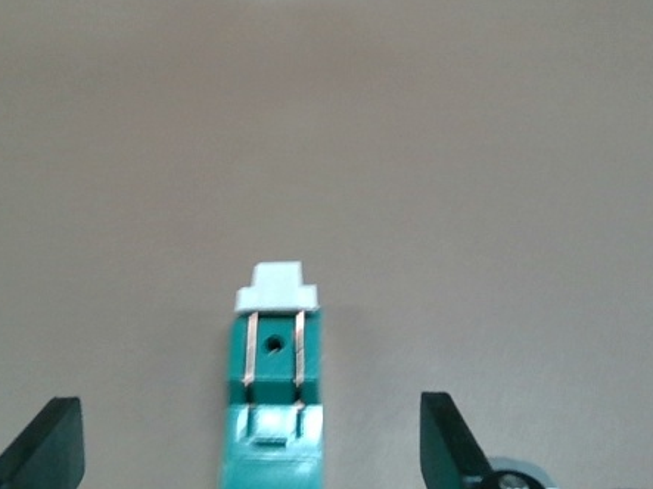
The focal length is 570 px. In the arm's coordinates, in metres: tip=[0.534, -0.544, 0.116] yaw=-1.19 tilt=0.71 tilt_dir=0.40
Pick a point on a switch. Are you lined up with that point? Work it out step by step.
Switch: pixel (273, 419)
Spot straight below the gripper: (272, 466)
Error right in the picture ≈ 0.000 m
Error up in the picture ≈ 0.019 m
Picture right, in the arm's axes = (cos(yaw), sin(yaw)) = (cos(-1.19), sin(-1.19)) = (0.372, -0.928)
Picture up, in the arm's axes = (-sin(yaw), cos(yaw)) = (0.928, 0.372)
Move = error right × picture right + error up × picture up = 0.000 × (0.372, -0.928) + 0.019 × (0.928, 0.372) = (0.018, 0.007) m
New position = tip + move = (0.534, -0.544) + (0.018, 0.007) = (0.552, -0.537) m
Length of the move = √(0.018² + 0.007²) = 0.019 m
Lined up (within 0.02 m)? 0.019 < 0.02, so yes
